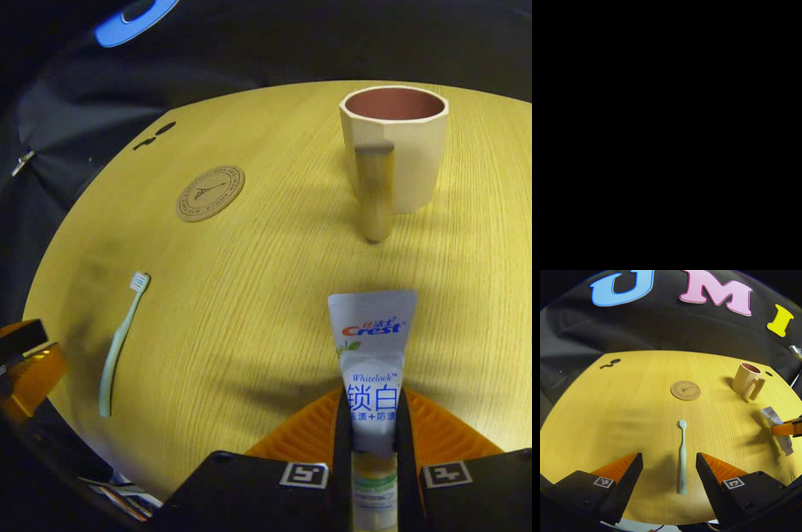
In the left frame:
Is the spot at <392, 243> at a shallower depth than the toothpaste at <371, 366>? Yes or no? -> No.
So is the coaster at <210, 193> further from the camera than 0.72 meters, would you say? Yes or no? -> No.
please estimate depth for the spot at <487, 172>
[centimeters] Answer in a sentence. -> The z-distance from the camera to the spot at <487, 172> is 19.6 centimeters.
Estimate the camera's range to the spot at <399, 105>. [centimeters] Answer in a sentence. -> Measured from the camera, the spot at <399, 105> is 17.6 centimeters away.
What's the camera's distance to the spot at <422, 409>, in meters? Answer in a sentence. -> Along the camera's viewing axis, the spot at <422, 409> is 0.094 meters out.
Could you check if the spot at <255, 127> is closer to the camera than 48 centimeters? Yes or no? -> Yes.
